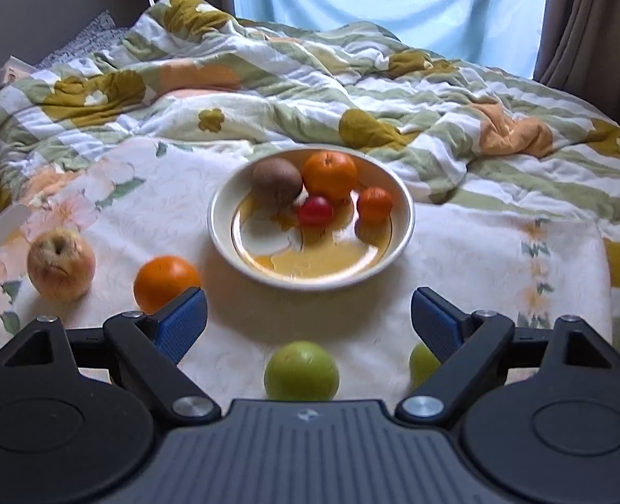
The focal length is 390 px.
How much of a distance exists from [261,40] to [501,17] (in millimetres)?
923

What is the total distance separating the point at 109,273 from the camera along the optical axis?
1.162 feet

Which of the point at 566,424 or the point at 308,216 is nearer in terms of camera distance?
the point at 566,424

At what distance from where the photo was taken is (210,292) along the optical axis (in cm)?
34.3

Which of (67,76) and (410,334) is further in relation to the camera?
(67,76)

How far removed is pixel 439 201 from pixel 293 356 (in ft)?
1.703

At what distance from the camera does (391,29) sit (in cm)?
133.9

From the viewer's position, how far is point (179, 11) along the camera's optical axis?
1.020 metres

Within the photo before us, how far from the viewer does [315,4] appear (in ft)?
4.513

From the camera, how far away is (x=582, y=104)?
0.956m

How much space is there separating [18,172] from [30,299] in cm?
69.2

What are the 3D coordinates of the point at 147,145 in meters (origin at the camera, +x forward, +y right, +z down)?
(0.501, -0.229, -0.144)

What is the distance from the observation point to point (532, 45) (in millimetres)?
1163

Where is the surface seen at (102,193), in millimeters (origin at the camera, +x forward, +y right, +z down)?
(435, -259, -66)

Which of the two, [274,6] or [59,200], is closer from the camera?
[59,200]

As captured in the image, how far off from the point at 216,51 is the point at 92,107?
1.269 feet

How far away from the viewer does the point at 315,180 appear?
0.385 m
